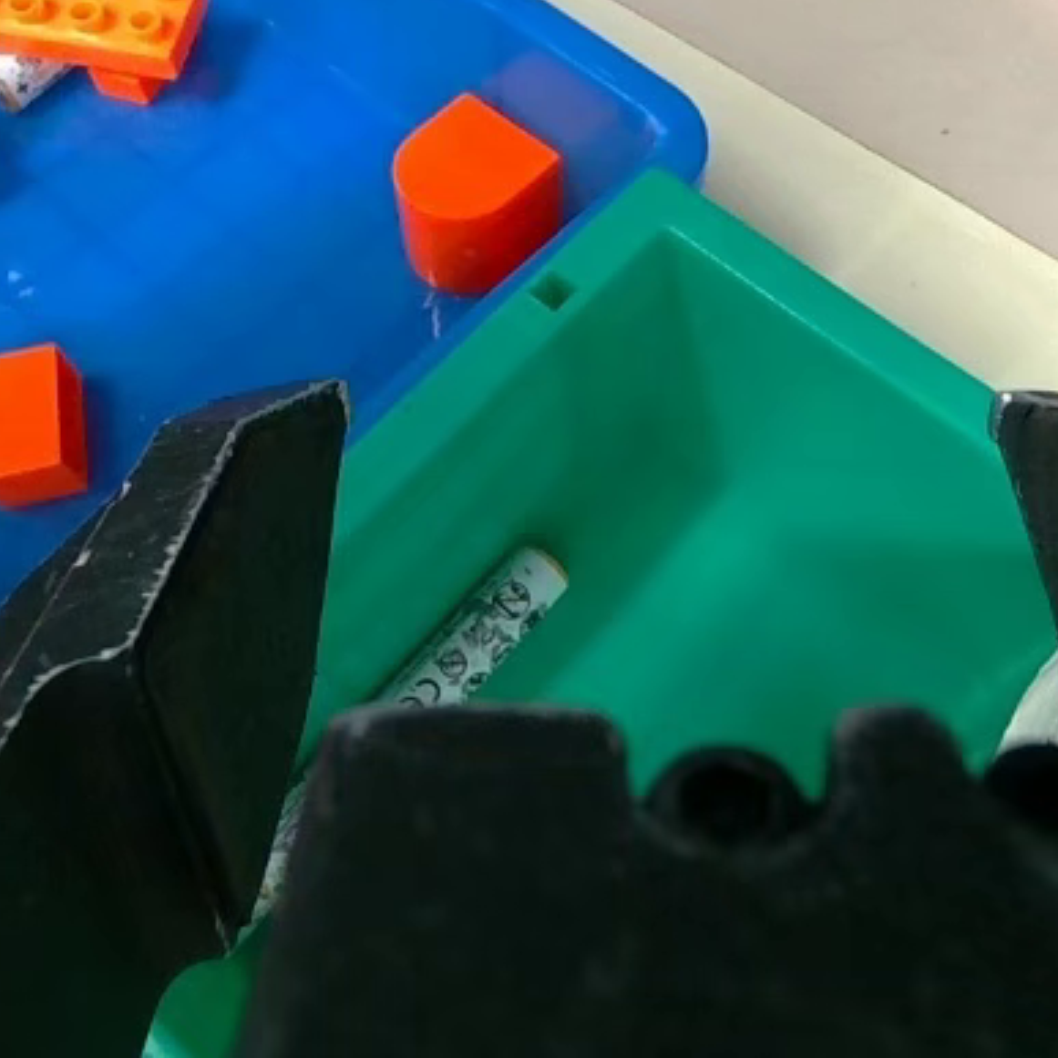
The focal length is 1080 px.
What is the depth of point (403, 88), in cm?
27.4
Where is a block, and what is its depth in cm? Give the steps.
Position in the image: (25, 457)
Opposite edges: (21, 351), (21, 507)
Size in pixels = 507 - 351 = 156 px
Physical size ≈ 3.4 cm
Depth = focal length · physical size / size in pixels = 1080 · 3.4 / 156 = 23.5 cm
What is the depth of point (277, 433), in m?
0.082
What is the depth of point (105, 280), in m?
0.259
